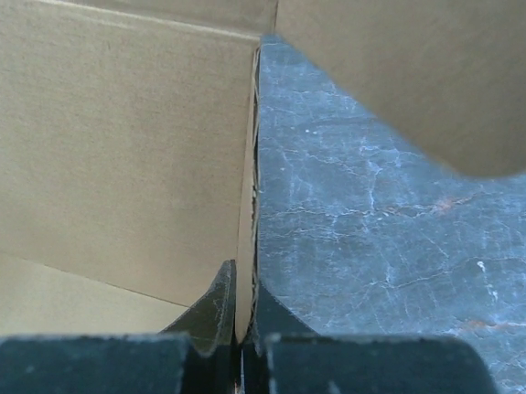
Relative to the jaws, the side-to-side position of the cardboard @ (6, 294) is 7.6 inches to the left.
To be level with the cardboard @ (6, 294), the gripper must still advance 2.4 inches.
